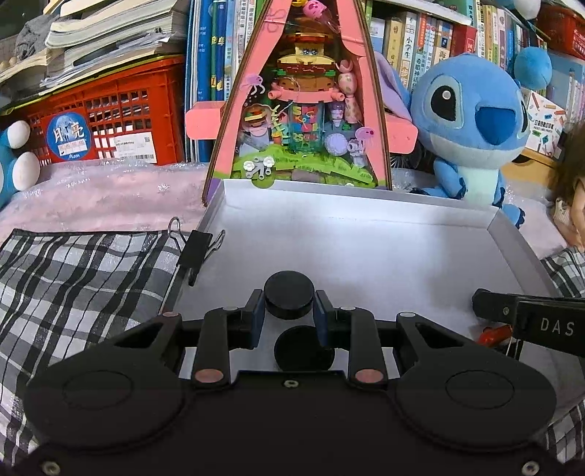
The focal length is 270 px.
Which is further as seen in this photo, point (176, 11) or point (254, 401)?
point (176, 11)

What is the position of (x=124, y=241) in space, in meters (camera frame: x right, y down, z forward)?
(-0.146, 0.010, 0.207)

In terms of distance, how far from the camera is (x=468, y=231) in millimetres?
247

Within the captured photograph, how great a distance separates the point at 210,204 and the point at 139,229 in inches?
3.05

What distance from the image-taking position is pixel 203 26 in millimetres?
230

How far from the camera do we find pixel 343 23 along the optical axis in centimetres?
15.0

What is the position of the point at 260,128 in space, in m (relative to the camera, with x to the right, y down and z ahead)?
(-0.026, -0.089, 0.228)

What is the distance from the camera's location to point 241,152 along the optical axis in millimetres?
235

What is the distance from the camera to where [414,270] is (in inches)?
7.90

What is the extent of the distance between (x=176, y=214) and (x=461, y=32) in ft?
1.323

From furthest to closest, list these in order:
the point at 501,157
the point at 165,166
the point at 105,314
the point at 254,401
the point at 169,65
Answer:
the point at 165,166 > the point at 169,65 > the point at 501,157 > the point at 105,314 > the point at 254,401

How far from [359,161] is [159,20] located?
25.6 cm

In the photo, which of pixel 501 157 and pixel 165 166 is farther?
pixel 165 166

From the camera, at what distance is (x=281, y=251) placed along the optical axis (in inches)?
8.17

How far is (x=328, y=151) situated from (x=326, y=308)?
0.158 m

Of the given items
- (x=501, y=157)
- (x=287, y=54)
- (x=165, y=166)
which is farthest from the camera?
(x=165, y=166)

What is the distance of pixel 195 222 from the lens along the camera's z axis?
0.759 feet

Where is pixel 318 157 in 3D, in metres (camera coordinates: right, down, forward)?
(0.025, -0.065, 0.238)

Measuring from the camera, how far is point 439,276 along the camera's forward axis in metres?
0.196

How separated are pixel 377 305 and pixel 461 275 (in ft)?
0.297

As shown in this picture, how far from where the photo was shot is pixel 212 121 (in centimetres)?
24.3

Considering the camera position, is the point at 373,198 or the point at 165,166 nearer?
the point at 373,198

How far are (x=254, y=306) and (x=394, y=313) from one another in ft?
0.350
